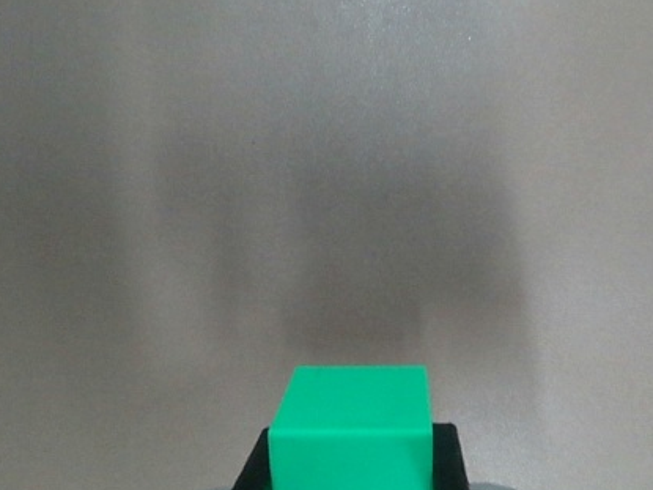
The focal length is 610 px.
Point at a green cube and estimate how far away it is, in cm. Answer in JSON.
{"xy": [351, 434], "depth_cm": 12.5}
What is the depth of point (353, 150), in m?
0.23
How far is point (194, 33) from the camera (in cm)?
24.0
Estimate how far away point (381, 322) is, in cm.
22.7
